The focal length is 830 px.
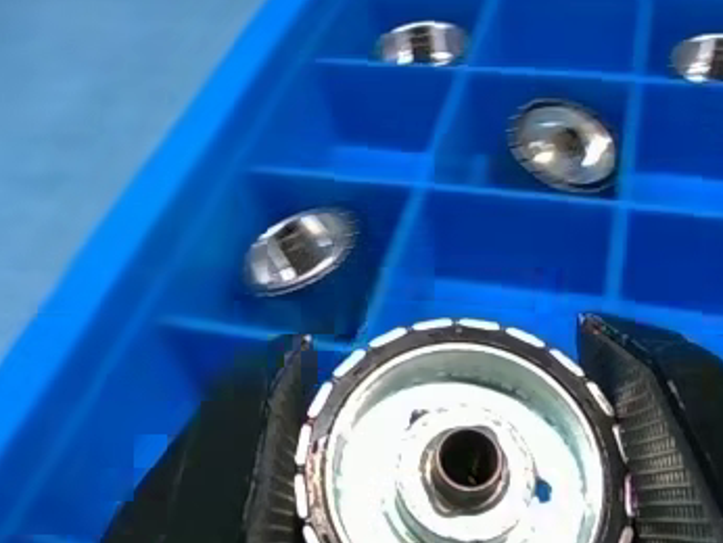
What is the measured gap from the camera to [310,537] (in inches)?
3.37

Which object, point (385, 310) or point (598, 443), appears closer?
point (598, 443)

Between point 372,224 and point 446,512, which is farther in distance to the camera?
point 372,224

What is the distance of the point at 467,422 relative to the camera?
89 millimetres

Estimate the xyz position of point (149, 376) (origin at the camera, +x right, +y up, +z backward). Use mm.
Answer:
(-49, -24, -193)

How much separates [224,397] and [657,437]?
43mm

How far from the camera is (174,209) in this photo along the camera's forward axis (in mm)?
202

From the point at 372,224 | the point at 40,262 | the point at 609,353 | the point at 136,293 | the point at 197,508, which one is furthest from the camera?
the point at 40,262

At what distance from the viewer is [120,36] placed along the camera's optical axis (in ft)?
1.328

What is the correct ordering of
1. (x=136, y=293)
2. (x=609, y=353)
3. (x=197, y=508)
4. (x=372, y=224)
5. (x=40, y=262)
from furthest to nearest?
(x=40, y=262)
(x=372, y=224)
(x=136, y=293)
(x=609, y=353)
(x=197, y=508)

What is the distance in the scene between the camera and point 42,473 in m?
0.159

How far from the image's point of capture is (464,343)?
9.6 cm

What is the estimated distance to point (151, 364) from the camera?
19.3 cm

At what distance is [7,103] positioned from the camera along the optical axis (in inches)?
14.64

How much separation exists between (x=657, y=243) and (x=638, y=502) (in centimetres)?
14.0

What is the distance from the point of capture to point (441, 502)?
0.279 feet

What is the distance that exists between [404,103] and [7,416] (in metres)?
0.172

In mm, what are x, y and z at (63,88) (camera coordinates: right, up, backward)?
(-136, 84, -375)

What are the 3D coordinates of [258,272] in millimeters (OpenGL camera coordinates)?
(-28, 0, -227)

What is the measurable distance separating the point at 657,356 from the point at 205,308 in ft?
0.483

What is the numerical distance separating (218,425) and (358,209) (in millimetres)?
157

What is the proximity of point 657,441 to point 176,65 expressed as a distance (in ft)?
1.105

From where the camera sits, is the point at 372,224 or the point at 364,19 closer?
the point at 372,224
